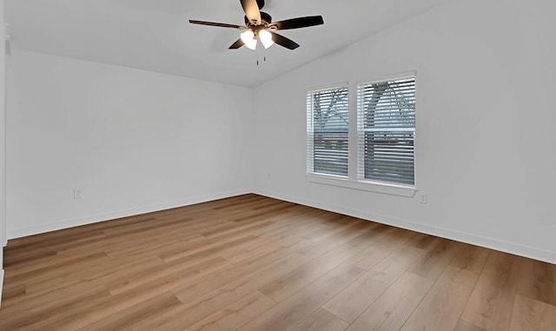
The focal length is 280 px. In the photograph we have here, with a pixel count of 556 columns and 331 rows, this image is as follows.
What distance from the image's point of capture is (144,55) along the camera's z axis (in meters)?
3.85

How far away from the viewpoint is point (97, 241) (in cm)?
327

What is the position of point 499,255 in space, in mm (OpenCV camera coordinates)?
(2312, 941, 2869)

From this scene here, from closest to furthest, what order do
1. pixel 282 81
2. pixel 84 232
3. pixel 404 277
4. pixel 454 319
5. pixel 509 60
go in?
1. pixel 454 319
2. pixel 404 277
3. pixel 509 60
4. pixel 84 232
5. pixel 282 81

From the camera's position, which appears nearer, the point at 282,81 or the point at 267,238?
the point at 267,238

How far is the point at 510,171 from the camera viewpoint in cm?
293

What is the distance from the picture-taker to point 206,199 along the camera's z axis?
5.31 m

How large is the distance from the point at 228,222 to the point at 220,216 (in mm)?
350

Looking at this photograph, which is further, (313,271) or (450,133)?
(450,133)

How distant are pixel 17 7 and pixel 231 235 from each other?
316 cm

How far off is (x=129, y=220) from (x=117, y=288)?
6.84 ft

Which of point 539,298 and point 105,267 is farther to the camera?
point 105,267

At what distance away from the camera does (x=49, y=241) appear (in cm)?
328

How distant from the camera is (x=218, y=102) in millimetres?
5414

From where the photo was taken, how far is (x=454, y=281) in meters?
2.35

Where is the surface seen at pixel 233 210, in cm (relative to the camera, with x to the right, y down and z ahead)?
(-75, 76, 464)

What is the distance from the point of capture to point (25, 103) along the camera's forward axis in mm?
3393

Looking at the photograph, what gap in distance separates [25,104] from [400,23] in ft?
16.0

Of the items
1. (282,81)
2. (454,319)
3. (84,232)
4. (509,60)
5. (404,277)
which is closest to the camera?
(454,319)

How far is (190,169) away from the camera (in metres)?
5.07

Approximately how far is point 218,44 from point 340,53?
1.89 metres

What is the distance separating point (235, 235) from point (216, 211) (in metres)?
1.24

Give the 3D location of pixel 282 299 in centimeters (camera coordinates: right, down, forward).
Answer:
(4, 102, 209)
